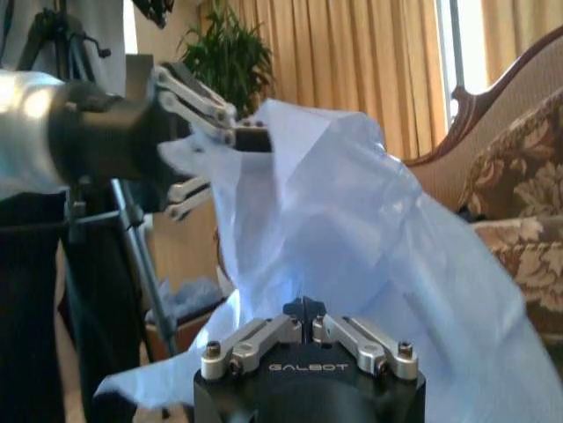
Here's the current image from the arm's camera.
Question: What distance separates the spot at pixel <449, 179> from the camera, in metres?
Answer: about 1.54 m

Question: which is deeper the spot at pixel <356, 81> or the spot at pixel <147, 156>
Answer: the spot at pixel <356, 81>

Question: Depth to the spot at pixel <428, 61>, please. Answer in metres.
Answer: about 2.07 m

Question: Tell me how far into the scene the spot at pixel <442, 86> sits, measured from the camera. Answer in metres.
Answer: about 2.05 m

Question: Tell me the distance from the camera to the spot at pixel <193, 108>. Answer in metres.
Answer: about 0.21 m

Question: Kindly provide the distance between the spot at pixel <500, 66> and the spot at pixel <449, 179>. Answer in metres.
Answer: about 0.90 m

Question: Guess how far the spot at pixel <500, 66> is from the lens. Answer in metres.
Answer: about 1.90 m

